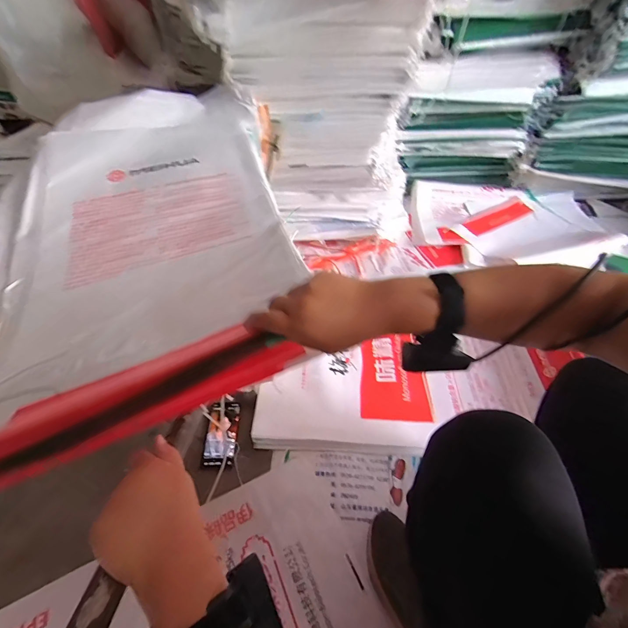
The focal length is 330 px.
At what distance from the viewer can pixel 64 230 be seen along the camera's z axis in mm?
722

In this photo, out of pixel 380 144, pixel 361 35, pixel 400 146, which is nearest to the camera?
pixel 361 35

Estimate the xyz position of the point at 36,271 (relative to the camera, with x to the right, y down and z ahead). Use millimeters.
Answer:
(-561, -85, 659)

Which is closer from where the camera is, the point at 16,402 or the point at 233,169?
the point at 16,402

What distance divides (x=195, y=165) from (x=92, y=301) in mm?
430

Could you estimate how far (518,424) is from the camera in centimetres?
36.2

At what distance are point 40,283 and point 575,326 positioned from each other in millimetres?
861

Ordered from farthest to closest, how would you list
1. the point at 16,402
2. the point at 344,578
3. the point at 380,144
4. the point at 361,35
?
the point at 380,144, the point at 361,35, the point at 344,578, the point at 16,402

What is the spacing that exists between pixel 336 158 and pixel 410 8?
0.399 metres

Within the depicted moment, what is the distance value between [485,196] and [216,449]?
1.567m

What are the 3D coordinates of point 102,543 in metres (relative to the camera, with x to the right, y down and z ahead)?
(-0.190, 0.206, 0.293)

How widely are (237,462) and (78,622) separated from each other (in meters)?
0.510

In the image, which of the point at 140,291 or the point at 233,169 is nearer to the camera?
the point at 140,291

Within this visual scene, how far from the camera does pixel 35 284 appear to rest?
641 mm

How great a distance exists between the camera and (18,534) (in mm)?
678

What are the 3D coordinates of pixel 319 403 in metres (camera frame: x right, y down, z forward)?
(0.016, 0.235, 0.860)

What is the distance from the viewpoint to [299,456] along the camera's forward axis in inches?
30.89

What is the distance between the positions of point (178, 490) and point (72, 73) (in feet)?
8.423

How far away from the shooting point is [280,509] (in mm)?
706

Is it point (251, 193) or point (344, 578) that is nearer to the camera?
point (344, 578)

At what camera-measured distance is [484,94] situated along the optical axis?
4.363 feet

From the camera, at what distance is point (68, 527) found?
0.694 m

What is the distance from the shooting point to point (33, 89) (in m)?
1.916
